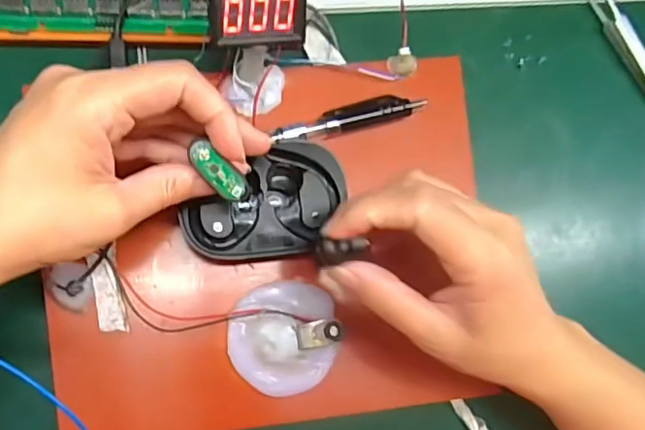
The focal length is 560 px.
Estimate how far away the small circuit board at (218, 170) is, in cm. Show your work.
Edge pixels: (189, 146), (247, 199)
Real span: about 3.5 cm
Span in pixels = sqrt((247 - 189)^2 + (199 - 146)^2) = 79 px
Distance = focal length * real span / span in pixels = 560 * 3.5 / 79 = 24.8 cm
